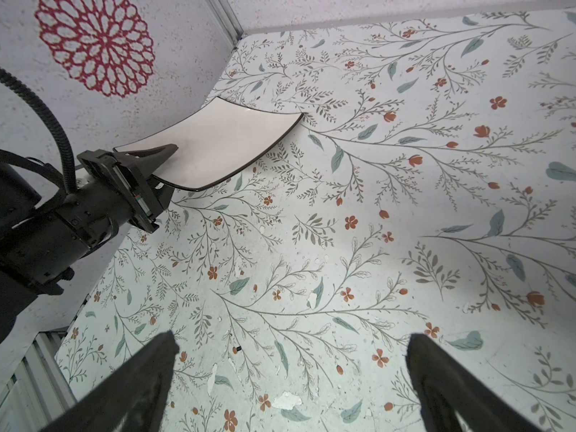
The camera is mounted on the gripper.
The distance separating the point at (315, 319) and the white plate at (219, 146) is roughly 10.3 inches.
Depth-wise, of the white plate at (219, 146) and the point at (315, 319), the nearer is the point at (315, 319).
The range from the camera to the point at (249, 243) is 13.7 inches.
